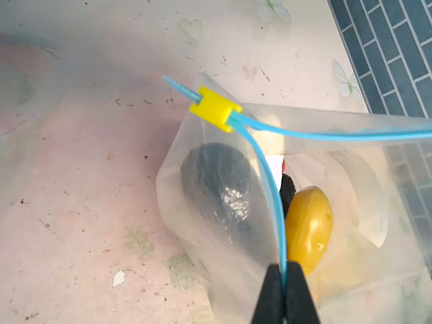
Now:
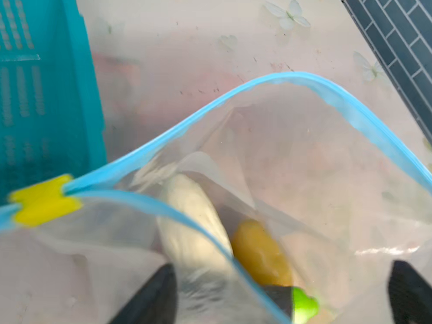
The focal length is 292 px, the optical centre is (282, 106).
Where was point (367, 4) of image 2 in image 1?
[349, 3]
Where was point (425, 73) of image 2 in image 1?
[398, 96]
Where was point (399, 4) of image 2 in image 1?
[385, 13]
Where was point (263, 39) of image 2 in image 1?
[236, 30]
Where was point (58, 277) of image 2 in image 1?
out of view
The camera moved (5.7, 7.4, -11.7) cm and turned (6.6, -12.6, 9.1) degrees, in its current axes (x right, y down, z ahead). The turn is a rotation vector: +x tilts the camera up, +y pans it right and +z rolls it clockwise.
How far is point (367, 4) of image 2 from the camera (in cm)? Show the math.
Same point in image 1: (349, 3)
Lens distortion: small, but non-square pixels can throw off triangulation
Depth ≈ 82.9 cm
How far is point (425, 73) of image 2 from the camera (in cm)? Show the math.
Same point in image 1: (398, 96)
Lens distortion: small
Corrected for the turn = (398, 96) rotated by (-6.6, 12.6, -9.1) degrees = (480, 104)
Shift in x = 480 - 425 = 55 px
Pixels from centre = 480 - 282 = 198 px
Depth = (focal length × move right - pixels from centre × move ahead) / shift = (292 × 5.7 - 198 × (-11.7)) / 55 = (1664.4 - (-2316.6)) / 55 = 3981 / 55 = 72.4 cm
